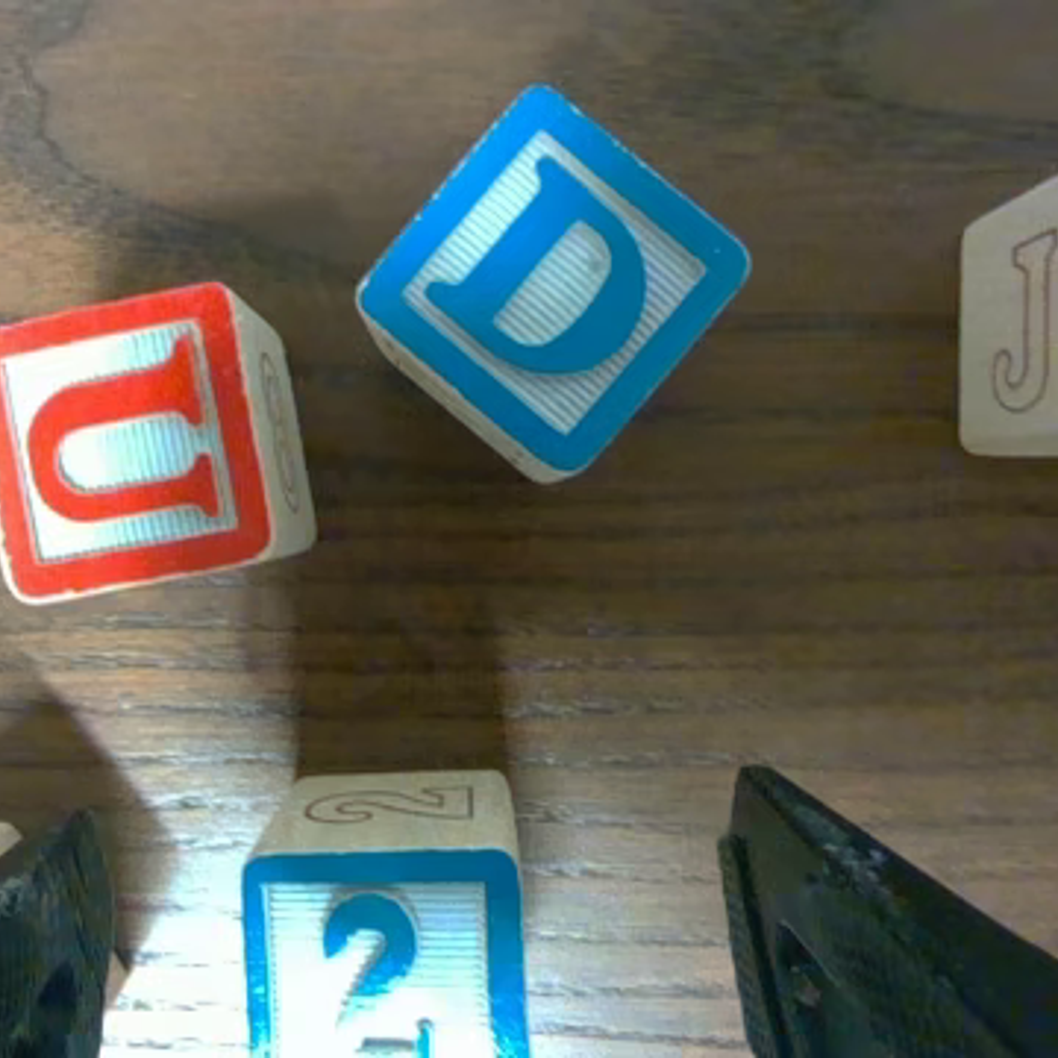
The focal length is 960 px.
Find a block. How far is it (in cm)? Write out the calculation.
Pixel: (559, 274)
Opposite edges: (437, 194), (660, 381)
Apparent size = sqrt((660 - 437)^2 + (381 - 194)^2) = 291 px
Actual size ≈ 3.0 cm
Depth = focal length * actual size / apparent size = 960 * 3.0 / 291 = 9.9 cm
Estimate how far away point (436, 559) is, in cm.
12.9
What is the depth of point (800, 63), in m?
0.125
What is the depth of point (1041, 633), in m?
0.124
